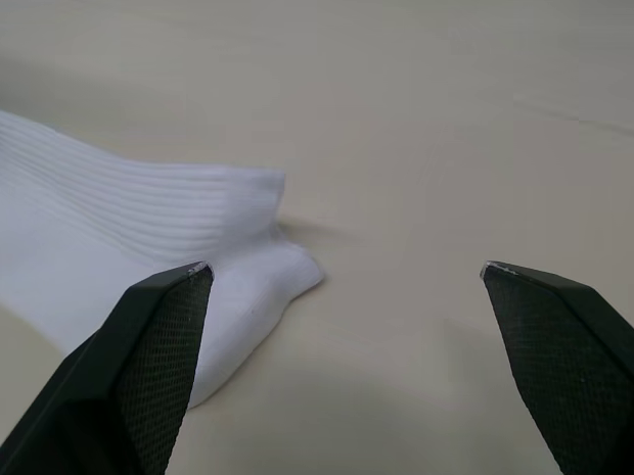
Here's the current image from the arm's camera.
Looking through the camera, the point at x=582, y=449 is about seven centimetres away.
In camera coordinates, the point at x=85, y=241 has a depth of eighteen centimetres.
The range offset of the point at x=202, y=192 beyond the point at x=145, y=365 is twelve centimetres.
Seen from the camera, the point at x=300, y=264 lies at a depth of seventeen centimetres.
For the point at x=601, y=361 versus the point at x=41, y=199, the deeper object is the point at x=41, y=199.
